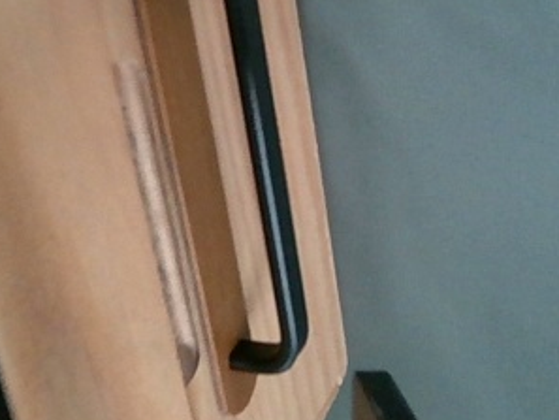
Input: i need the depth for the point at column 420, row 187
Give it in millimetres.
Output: 385
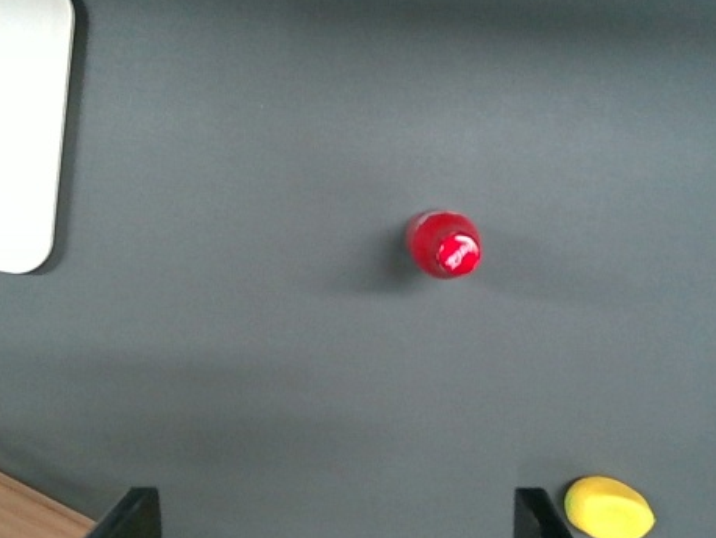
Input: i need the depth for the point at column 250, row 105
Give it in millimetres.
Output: 564
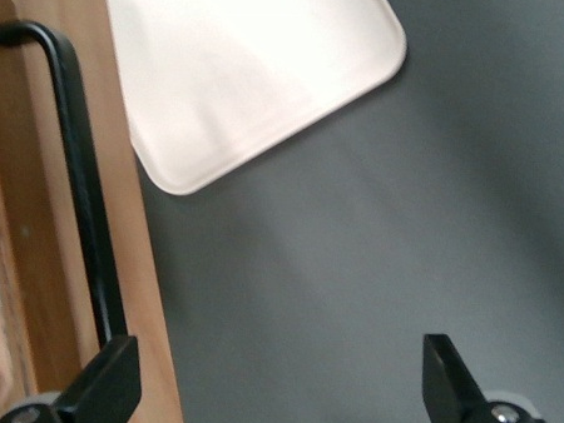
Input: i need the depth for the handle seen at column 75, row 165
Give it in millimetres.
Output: 196
